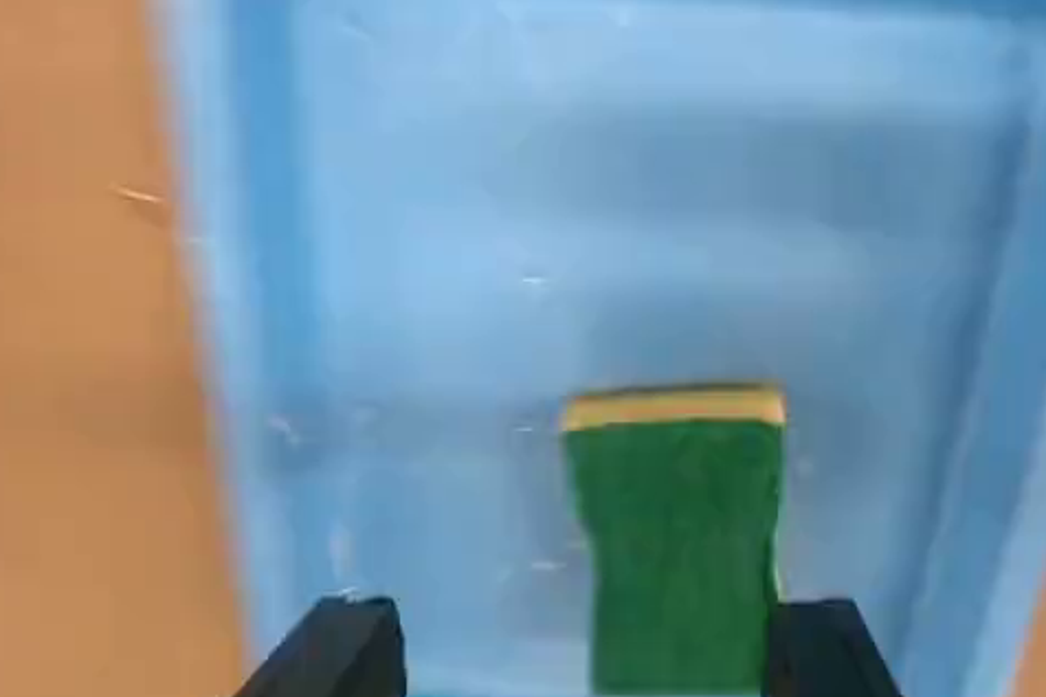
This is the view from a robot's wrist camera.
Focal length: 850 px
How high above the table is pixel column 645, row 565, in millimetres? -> 32 millimeters
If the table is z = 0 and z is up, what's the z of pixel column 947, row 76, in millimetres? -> 0 millimeters
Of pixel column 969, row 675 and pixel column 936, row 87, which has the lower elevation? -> pixel column 936, row 87
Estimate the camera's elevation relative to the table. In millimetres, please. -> 262 millimeters
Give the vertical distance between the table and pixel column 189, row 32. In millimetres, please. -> 31 millimeters
